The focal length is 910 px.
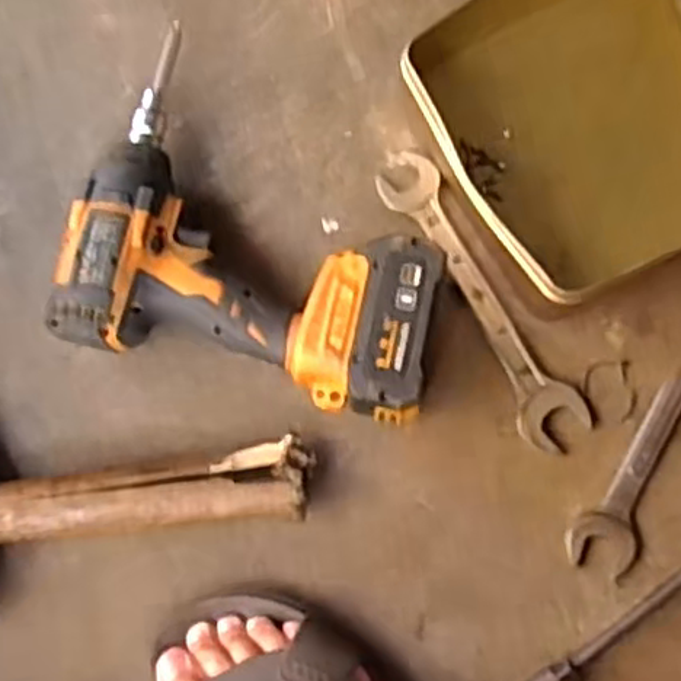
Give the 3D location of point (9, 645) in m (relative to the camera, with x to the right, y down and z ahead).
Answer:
(-0.202, 0.185, 0.574)

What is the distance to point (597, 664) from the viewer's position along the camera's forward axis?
569 mm

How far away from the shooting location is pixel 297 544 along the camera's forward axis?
58.6 cm

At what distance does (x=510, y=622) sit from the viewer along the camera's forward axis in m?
0.579

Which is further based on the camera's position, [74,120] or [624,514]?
[74,120]

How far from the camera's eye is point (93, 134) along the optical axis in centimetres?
65.4

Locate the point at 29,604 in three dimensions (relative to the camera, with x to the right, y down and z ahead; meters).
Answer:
(-0.191, 0.162, 0.578)

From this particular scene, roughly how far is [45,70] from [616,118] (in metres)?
0.413

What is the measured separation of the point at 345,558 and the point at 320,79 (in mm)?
335

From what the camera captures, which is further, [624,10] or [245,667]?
[624,10]

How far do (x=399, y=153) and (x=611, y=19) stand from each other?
17.3cm

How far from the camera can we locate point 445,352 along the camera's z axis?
60.9cm

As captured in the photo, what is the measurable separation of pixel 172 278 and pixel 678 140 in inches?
14.01

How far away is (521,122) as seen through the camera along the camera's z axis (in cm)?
63.6

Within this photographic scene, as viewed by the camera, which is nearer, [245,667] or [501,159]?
[245,667]

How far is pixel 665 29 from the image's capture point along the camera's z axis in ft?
2.067

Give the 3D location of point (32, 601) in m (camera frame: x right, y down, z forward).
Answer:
(-0.190, 0.160, 0.579)

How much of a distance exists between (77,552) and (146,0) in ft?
1.294

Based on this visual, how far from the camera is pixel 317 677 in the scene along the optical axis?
530 millimetres

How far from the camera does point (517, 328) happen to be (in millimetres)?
614

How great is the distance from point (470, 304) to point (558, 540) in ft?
0.527
